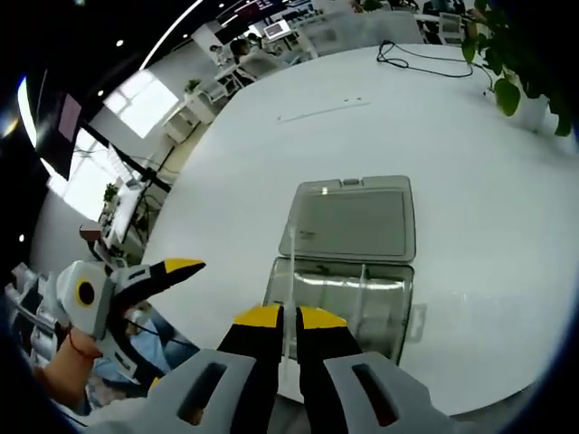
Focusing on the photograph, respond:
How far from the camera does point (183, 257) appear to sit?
0.408 meters

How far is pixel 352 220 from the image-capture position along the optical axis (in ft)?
0.752

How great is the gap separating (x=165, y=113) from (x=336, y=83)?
17.550 ft

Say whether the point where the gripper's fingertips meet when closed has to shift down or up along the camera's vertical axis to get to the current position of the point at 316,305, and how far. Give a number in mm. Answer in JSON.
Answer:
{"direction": "down", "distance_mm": 44}

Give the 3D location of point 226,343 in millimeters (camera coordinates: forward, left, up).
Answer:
(62, 25, -48)

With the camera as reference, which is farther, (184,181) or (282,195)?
(184,181)

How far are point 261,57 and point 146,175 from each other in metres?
1.592

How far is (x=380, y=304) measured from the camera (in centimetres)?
18.7

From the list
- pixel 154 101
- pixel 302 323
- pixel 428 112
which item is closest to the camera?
pixel 302 323

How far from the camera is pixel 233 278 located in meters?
0.306

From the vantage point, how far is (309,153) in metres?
0.358

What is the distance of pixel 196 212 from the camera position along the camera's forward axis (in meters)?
0.463

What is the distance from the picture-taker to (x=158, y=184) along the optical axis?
0.766 metres

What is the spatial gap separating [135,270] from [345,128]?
1.398 feet

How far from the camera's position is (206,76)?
168.05 inches

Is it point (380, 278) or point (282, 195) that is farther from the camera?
point (282, 195)

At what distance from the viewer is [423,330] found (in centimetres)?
14.7

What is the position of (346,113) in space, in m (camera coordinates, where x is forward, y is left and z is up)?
(0.369, -0.127, 0.242)

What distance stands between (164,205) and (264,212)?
1.752 ft

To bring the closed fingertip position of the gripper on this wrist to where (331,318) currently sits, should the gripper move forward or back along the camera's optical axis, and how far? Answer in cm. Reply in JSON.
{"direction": "back", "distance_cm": 3.4}

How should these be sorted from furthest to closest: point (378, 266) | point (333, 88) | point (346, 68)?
point (346, 68), point (333, 88), point (378, 266)

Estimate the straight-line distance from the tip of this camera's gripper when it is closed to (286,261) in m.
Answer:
0.107

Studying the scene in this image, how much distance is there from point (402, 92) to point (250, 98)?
2.200ft

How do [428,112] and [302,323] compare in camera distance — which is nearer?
[302,323]

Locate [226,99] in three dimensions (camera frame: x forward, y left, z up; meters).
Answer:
(3.118, 1.271, 2.421)

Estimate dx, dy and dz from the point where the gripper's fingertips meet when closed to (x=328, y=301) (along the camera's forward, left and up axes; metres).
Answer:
(0.092, -0.043, -0.037)

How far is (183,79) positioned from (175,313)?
20.622ft
